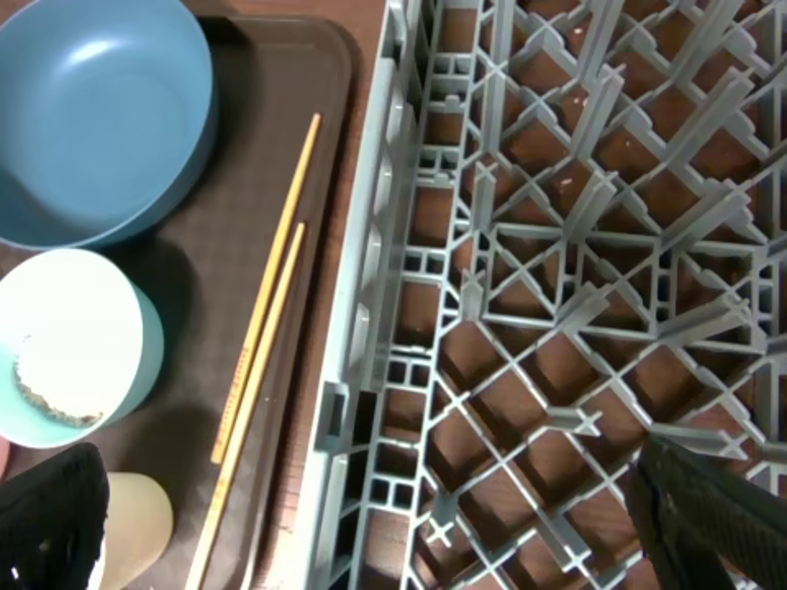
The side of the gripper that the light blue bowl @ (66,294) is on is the left.
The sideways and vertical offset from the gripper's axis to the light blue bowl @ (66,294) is 20 cm to the left and 8 cm down.
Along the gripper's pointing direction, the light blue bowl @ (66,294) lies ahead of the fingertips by 25 cm.
